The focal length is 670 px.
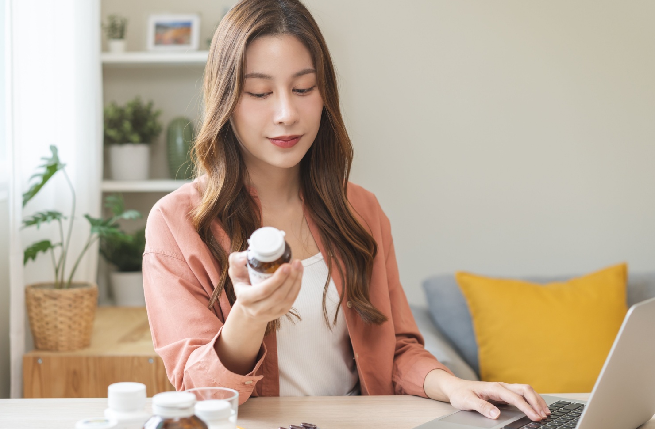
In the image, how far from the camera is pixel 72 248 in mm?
2216

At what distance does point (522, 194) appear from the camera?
104 inches

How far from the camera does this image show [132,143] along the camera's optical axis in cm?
250

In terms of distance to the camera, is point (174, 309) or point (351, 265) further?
point (351, 265)

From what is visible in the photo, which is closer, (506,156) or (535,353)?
(535,353)

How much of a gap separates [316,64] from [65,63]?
1368 mm

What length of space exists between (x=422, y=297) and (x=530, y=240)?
486 mm

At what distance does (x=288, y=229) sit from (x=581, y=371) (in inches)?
46.6

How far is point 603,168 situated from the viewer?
261cm

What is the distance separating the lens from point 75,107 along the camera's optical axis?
2292mm

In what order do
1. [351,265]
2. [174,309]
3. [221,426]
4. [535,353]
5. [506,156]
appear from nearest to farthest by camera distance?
1. [221,426]
2. [174,309]
3. [351,265]
4. [535,353]
5. [506,156]

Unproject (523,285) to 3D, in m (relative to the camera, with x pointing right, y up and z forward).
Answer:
(0.66, -0.24, 2.22)

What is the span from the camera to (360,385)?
4.49 ft

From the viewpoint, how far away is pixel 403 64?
2.62m

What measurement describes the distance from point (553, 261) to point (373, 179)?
31.2 inches

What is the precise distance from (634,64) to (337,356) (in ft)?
6.27

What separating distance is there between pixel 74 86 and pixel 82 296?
0.77m

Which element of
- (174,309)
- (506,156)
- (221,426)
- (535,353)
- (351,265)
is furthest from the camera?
(506,156)

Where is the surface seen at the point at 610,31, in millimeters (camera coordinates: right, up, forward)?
(1097, 709, 2566)

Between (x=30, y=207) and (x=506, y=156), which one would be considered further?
(x=506, y=156)

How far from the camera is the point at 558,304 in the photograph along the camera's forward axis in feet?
7.07

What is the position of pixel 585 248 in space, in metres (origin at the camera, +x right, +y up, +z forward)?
(1.03, -0.13, 2.64)

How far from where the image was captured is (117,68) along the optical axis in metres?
2.66
